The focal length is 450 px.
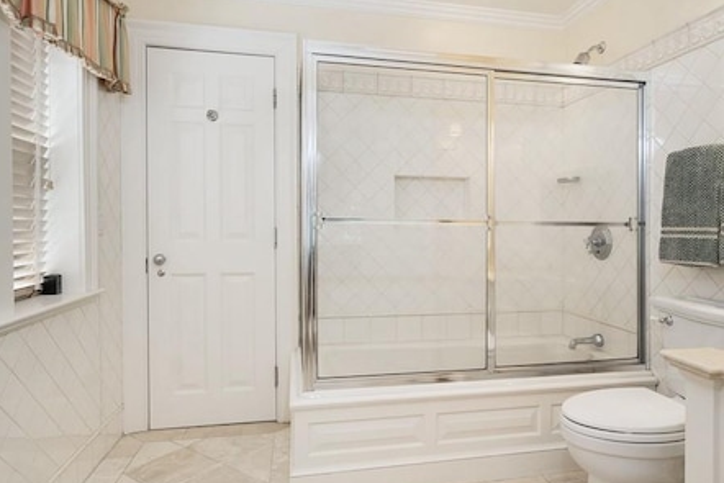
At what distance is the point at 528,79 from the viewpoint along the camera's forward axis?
220 cm

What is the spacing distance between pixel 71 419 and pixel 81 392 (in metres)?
0.12

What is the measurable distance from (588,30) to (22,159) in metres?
2.94

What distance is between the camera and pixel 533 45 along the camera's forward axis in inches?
112

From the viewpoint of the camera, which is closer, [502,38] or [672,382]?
[672,382]

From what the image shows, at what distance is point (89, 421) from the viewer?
206 cm

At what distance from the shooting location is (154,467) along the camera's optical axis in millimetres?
2104

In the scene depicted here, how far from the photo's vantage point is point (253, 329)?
2.55 meters

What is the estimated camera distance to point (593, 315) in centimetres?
242

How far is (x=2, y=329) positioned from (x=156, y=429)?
4.18 feet

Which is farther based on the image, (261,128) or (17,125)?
(261,128)

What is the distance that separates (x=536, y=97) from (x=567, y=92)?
0.63 feet

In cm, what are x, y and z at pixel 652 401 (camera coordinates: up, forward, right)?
(-60, 163, 109)

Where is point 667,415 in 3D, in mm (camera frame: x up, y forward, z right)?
(-600, 1505, 1059)

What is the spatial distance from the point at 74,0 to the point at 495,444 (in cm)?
248

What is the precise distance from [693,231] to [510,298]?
35.1 inches

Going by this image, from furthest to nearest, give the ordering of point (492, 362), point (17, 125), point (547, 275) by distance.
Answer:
point (547, 275) → point (492, 362) → point (17, 125)

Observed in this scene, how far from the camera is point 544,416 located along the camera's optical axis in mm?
1985

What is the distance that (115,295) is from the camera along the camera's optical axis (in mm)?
2359

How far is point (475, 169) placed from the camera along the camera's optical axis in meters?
2.33

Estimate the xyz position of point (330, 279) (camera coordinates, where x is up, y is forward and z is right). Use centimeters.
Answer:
(-18, 215, -14)

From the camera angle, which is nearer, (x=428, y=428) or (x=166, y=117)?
(x=428, y=428)

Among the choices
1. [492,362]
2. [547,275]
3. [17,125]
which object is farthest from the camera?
[547,275]
